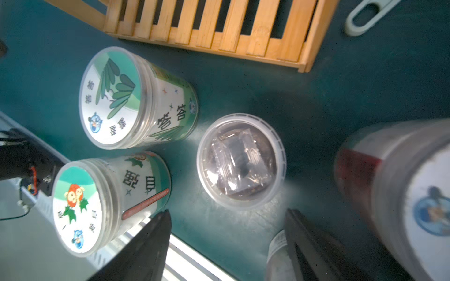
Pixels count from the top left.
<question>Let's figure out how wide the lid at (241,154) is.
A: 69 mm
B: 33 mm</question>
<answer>A: 69 mm</answer>
